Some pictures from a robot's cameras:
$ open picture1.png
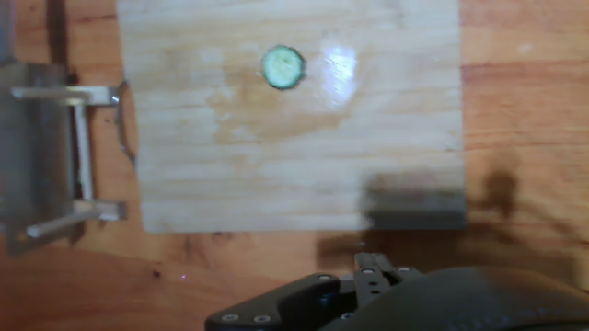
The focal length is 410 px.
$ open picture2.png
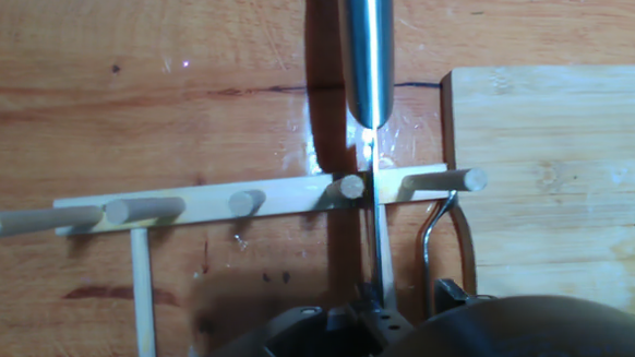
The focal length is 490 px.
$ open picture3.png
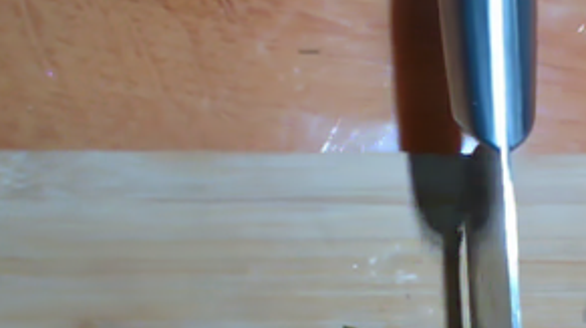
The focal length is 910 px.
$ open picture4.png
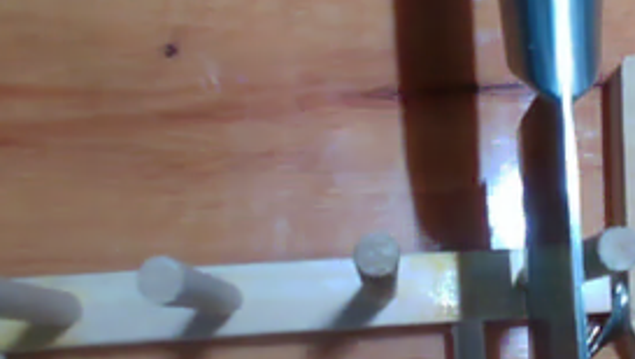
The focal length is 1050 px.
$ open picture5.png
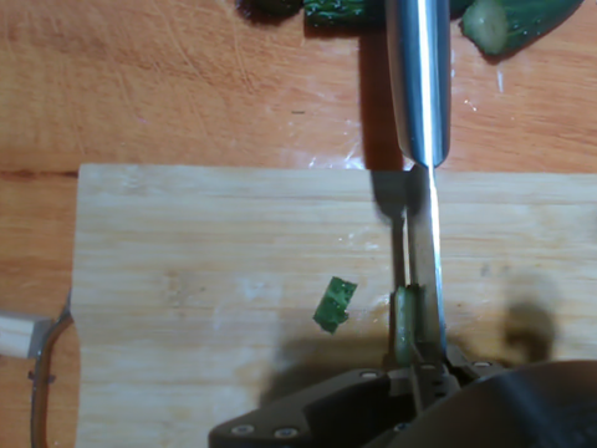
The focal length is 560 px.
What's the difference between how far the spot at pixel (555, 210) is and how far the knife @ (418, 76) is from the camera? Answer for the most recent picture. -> The spot at pixel (555, 210) sits 89 millimeters further back.
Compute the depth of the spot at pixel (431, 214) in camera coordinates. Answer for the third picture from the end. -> Somewhere near 291 millimeters.
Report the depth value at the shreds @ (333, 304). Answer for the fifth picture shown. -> Estimated at 287 millimeters.
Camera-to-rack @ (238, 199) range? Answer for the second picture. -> Estimated at 177 millimeters.
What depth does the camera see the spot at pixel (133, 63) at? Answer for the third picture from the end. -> Around 324 millimeters.
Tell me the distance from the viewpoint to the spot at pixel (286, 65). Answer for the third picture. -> I'd say 320 millimeters.
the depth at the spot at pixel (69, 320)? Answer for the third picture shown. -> Around 295 millimeters.
